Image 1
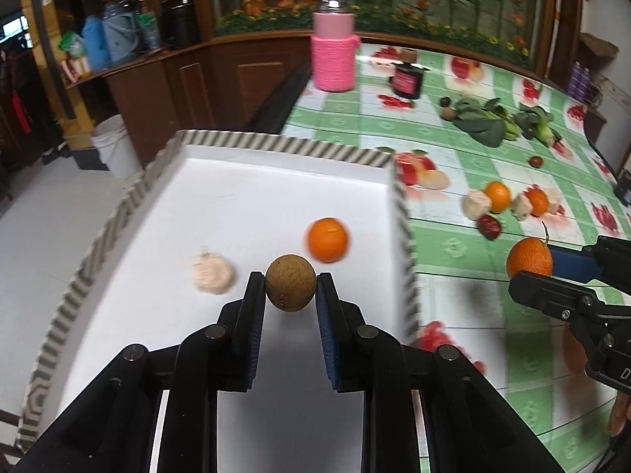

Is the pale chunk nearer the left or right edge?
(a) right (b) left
b
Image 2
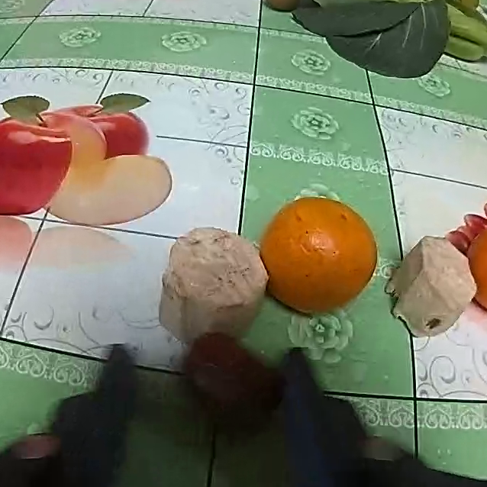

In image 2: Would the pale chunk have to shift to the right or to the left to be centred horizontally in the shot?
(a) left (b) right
a
